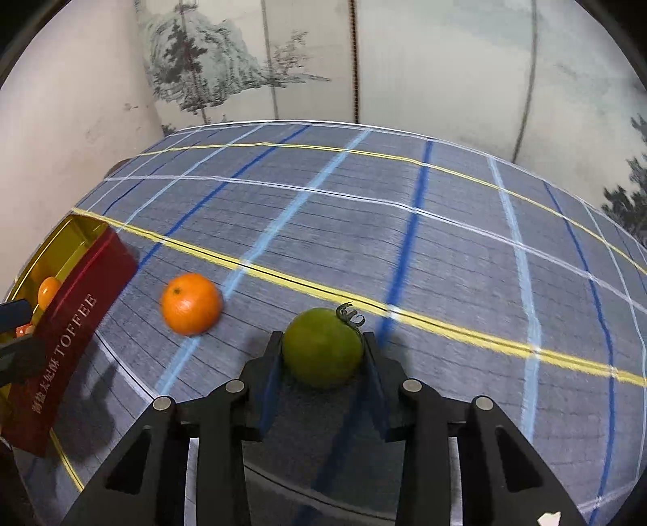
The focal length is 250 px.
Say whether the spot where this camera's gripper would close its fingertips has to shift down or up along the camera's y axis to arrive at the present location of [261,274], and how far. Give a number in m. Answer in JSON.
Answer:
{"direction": "up", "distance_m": 0.037}

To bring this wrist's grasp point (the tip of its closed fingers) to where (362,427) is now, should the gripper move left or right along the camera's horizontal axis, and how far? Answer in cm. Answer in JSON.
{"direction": "right", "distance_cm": 1.8}

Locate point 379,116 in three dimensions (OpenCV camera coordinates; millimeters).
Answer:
(175, -471, 620)

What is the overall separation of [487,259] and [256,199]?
0.698ft

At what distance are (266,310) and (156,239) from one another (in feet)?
0.498

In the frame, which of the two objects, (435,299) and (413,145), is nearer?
(435,299)

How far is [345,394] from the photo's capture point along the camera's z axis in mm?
112

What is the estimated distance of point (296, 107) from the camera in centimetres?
82.6

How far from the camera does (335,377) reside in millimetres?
98

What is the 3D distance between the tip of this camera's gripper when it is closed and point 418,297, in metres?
0.065

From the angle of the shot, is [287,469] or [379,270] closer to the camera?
[287,469]

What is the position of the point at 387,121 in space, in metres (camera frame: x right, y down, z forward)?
(0.198, -0.456, 0.622)

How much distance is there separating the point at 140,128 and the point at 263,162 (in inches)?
66.34

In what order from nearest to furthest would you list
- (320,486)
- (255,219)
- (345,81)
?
1. (320,486)
2. (255,219)
3. (345,81)

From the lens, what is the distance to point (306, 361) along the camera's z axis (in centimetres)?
9.7

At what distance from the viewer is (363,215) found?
0.201 m

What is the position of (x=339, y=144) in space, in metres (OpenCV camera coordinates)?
(0.025, -0.180, 0.311)

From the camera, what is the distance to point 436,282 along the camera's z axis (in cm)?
15.2

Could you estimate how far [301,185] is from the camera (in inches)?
9.46

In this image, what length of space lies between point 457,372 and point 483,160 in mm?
331

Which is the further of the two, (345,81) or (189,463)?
(345,81)

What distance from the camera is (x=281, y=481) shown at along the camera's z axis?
84 mm

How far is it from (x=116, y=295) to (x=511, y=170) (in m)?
0.513

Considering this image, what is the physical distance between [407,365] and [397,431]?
0.061m

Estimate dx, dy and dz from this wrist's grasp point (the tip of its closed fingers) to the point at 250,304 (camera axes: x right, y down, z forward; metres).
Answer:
(-0.045, -0.018, 0.021)

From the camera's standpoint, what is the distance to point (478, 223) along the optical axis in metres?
0.190

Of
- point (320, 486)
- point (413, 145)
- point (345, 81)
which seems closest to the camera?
point (320, 486)
